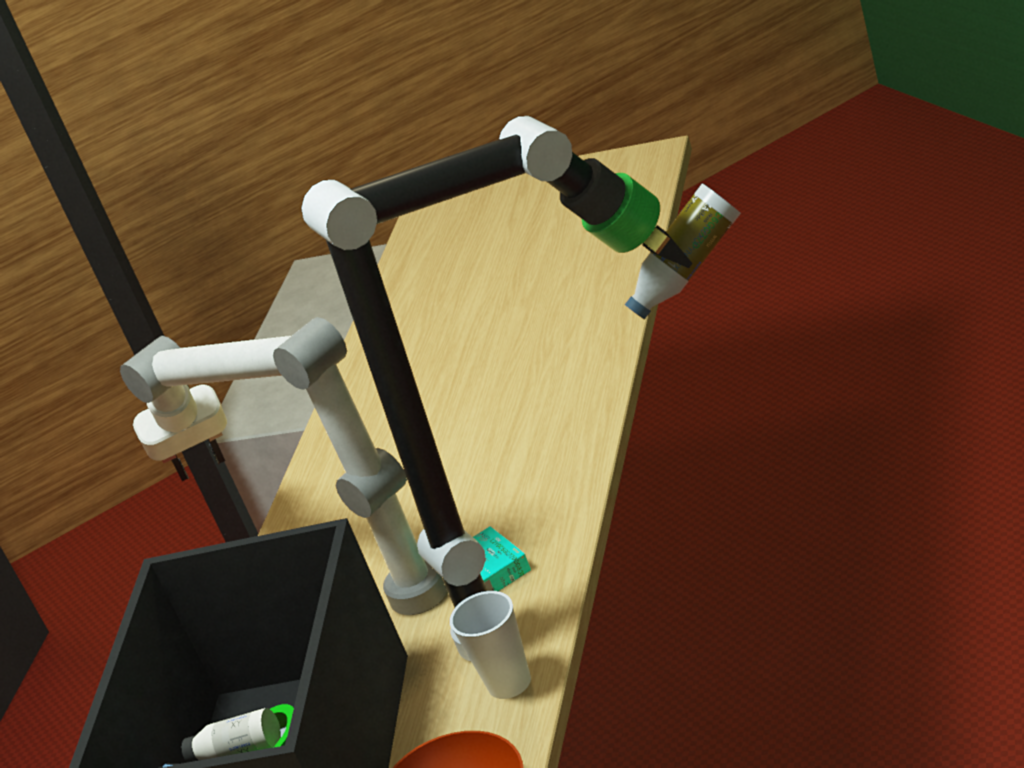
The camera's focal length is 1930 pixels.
1. Give the depth of the bottle at <694, 243> relative to the camera. I need it in m. Number only.
2.23
2. How far off is the cup at <492, 642> from whoever took this picture (m)? Number only.
2.18
3. Along the viewing direction, how far away is pixel <79, 143> (m)? Number only.
4.25
4. how far is pixel <405, 565> from the bottle at <694, 243> in real life
I need it in m. Number only.
0.54
5. How much distance lies between pixel <79, 143> and the cup at <492, 642>, point to point (m)? Number only.
2.41
6. how much farther is pixel <847, 473> compared to pixel <405, 565>
I need it in m. Number only.
1.47
7. Work out how far pixel <79, 713> is from the camera's viewpoint. I need it in m. Number only.
3.98
8. Which object, pixel <917, 330> or pixel <219, 597>, has more distance to the camera?
pixel <917, 330>
